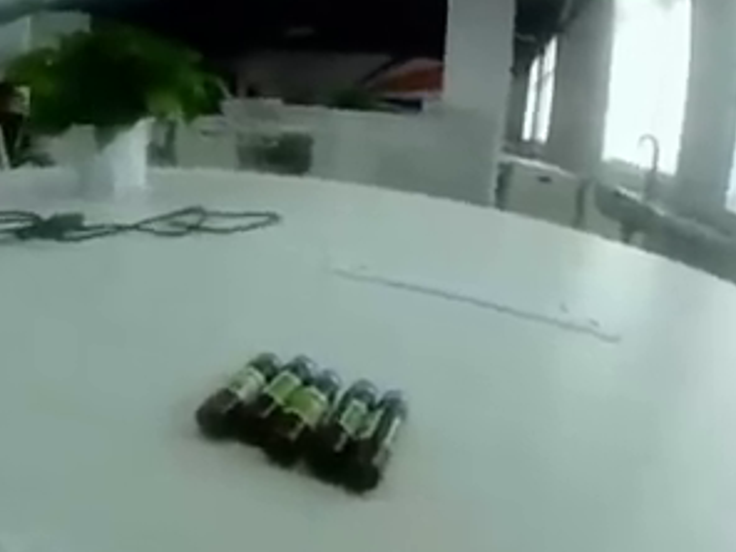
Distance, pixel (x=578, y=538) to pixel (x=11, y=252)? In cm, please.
59.4 cm.
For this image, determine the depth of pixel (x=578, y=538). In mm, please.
206 mm.
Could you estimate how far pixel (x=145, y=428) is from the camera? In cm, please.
23.5 cm.
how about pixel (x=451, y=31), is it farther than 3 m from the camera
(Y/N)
Y.
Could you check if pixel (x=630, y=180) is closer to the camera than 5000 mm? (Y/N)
Y.
